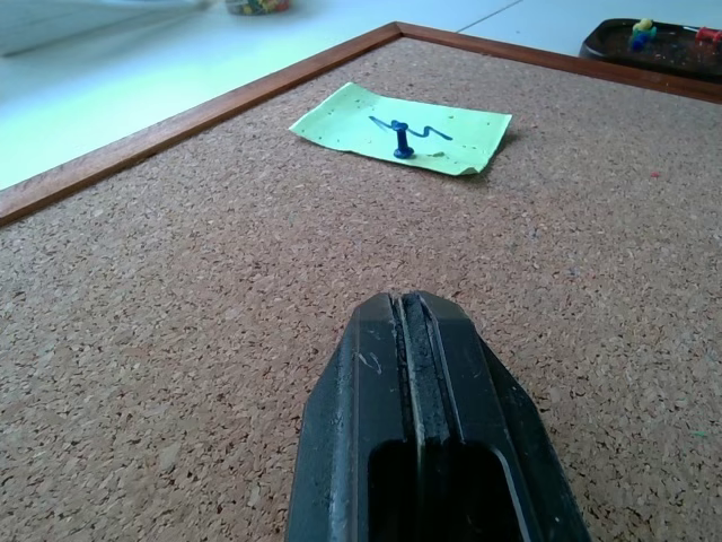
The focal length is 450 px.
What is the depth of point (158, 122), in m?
0.198
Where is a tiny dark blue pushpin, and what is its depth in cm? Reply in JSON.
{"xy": [404, 151], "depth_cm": 17.8}
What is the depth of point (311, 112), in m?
0.203
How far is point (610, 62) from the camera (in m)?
0.255
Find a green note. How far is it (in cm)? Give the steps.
Location: (340, 124)
Edges: (312, 110), (495, 147)
Size in the image = √((495 − 312)² + (147 − 110)²) = 187 px
Real size ≈ 8.4 cm
Depth = focal length × real size / size in the image = 450 × 8.4 / 187 = 20.2 cm
